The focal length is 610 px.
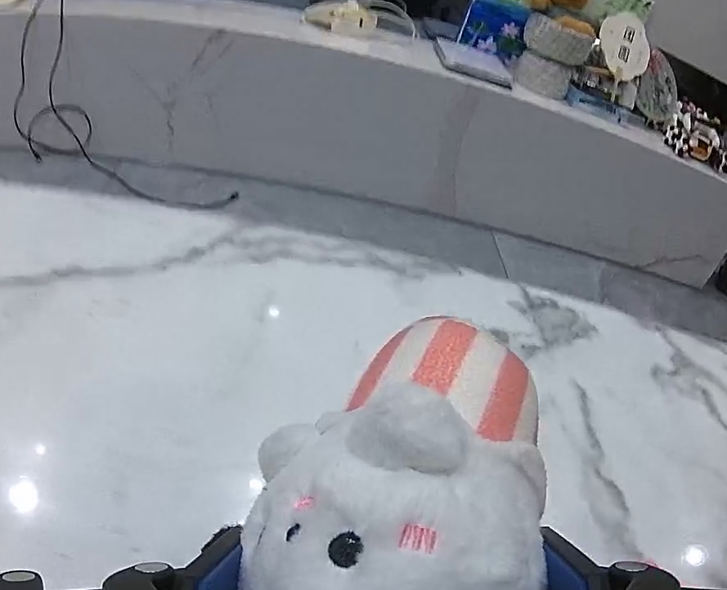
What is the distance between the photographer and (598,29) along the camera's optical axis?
1.199m

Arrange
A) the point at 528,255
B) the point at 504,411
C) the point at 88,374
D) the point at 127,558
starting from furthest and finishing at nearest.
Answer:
the point at 528,255
the point at 88,374
the point at 127,558
the point at 504,411

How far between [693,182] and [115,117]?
1.223m

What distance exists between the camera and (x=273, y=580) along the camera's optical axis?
107 mm

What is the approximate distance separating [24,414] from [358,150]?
3.373ft

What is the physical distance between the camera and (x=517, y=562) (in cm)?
10.5

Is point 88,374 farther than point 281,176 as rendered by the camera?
No

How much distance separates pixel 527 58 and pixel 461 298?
1026 mm

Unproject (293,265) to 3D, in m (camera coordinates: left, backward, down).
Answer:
(0.038, -0.332, -0.017)

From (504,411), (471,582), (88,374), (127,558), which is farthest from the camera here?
(88,374)

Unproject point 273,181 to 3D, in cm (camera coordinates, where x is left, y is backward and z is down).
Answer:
(18.1, -121.5, -23.3)

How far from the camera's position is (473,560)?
4.04 inches

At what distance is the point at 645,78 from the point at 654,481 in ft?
4.145

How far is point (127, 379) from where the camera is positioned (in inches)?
9.53

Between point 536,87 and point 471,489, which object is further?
point 536,87

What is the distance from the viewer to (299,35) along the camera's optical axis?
106.7 cm

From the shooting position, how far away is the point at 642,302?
125.7 centimetres

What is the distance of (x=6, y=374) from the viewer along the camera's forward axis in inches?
8.91

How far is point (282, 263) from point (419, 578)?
0.810 ft

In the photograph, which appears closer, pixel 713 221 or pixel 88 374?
pixel 88 374

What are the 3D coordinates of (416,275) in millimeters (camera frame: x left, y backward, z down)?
(-31, -356, -11)

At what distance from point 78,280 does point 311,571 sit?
0.228m

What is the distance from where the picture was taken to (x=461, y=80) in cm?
110.2
